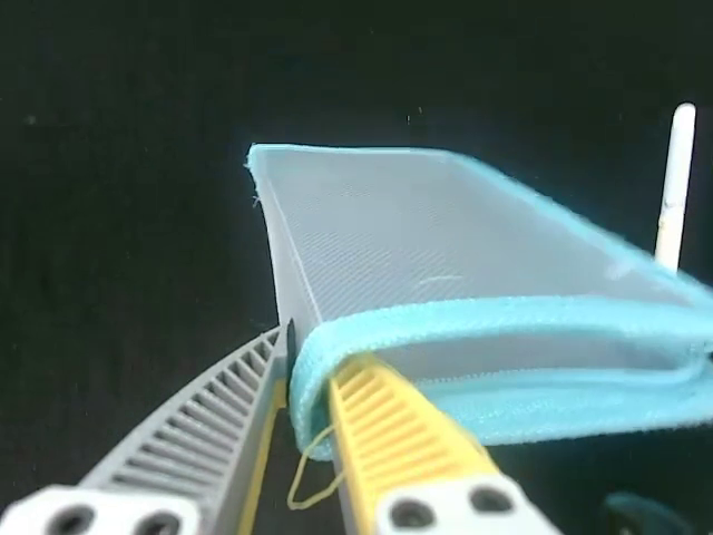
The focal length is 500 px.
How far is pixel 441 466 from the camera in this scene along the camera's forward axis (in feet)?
0.257

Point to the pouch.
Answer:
(445,244)

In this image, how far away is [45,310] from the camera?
294mm

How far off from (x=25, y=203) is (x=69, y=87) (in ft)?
0.247

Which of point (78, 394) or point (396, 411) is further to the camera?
point (78, 394)

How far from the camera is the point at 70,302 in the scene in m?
0.295

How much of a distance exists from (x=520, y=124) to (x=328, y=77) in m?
0.122

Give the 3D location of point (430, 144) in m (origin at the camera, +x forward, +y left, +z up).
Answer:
(0.307, -0.045, 0.076)

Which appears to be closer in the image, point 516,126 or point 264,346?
point 264,346

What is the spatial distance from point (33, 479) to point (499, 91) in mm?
354

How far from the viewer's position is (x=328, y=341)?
10.3cm

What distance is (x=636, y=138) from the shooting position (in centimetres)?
31.1

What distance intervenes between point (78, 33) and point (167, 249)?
0.492 feet

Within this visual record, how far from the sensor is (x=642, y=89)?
1.041 ft

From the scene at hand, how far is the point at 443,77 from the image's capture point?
31.5 centimetres

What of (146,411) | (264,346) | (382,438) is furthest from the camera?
(146,411)

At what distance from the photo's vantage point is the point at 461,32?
322mm

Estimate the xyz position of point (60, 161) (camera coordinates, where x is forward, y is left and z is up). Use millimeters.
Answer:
(301, 176, 64)
